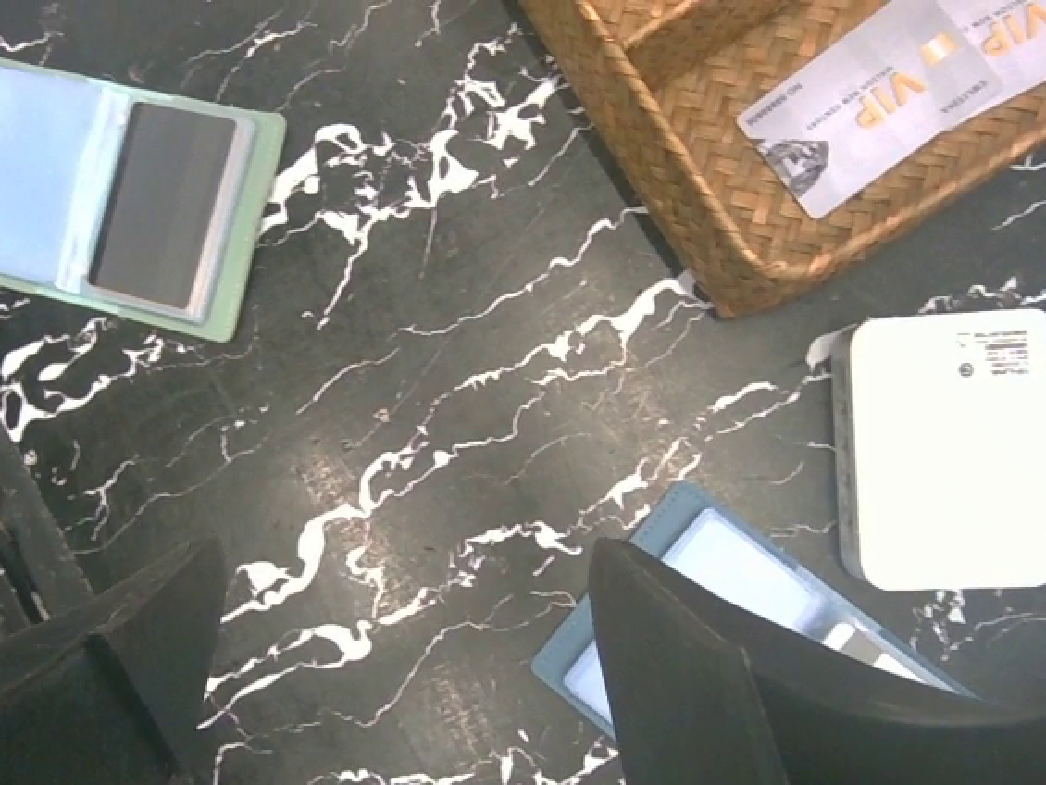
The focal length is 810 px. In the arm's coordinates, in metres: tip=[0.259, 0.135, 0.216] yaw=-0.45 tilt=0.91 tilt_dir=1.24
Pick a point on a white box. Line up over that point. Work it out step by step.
White box: pixel (948, 445)
Going straight down, the gripper lands at: (461, 505)
Error right in the image ≈ 0.186 m
Error up in the image ≈ 0.023 m
Image right, in the arm's axes = (cos(yaw), sin(yaw)) = (cos(-0.45), sin(-0.45)) = (0.900, -0.435)
Image up, in the arm's axes = (-sin(yaw), cos(yaw)) = (0.435, 0.900)
Move = error right · image right + error up · image up = 0.186 · (0.900, -0.435) + 0.023 · (0.435, 0.900) = (0.177, -0.060) m
Target = tip + move = (0.259, 0.135) + (0.177, -0.060) = (0.436, 0.075) m
Distance to move = √(0.177² + (-0.060)²) = 0.187 m
Lined up to begin with (within 0.02 m)? 0.187 ≥ 0.02, so no
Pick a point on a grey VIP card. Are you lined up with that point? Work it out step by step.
Grey VIP card: pixel (924, 84)
Going straight down, the gripper lands at: (461, 505)
Error right in the image ≈ 0.187 m
Error up in the image ≈ 0.167 m
Image right, in the arm's axes = (cos(yaw), sin(yaw)) = (cos(-0.45), sin(-0.45)) = (0.900, -0.435)
Image up, in the arm's axes = (-sin(yaw), cos(yaw)) = (0.435, 0.900)
Move = error right · image right + error up · image up = 0.187 · (0.900, -0.435) + 0.167 · (0.435, 0.900) = (0.241, 0.069) m
Target = tip + move = (0.259, 0.135) + (0.241, 0.069) = (0.500, 0.204) m
Distance to move = √(0.241² + 0.069²) = 0.251 m
Lined up (within 0.02 m)? 0.251 ≥ 0.02, so no
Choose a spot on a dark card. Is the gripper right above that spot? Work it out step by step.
Dark card: pixel (163, 204)
Going straight down, the gripper lands at: (461, 505)
Error right in the image ≈ -0.130 m
Error up in the image ≈ 0.134 m
Image right, in the arm's axes = (cos(yaw), sin(yaw)) = (cos(-0.45), sin(-0.45)) = (0.900, -0.435)
Image up, in the arm's axes = (-sin(yaw), cos(yaw)) = (0.435, 0.900)
Move = error right · image right + error up · image up = -0.130 · (0.900, -0.435) + 0.134 · (0.435, 0.900) = (-0.059, 0.177) m
Target = tip + move = (0.259, 0.135) + (-0.059, 0.177) = (0.200, 0.312) m
Distance to move = √((-0.059)² + 0.177²) = 0.187 m
Lined up (within 0.02 m)? 0.187 ≥ 0.02, so no
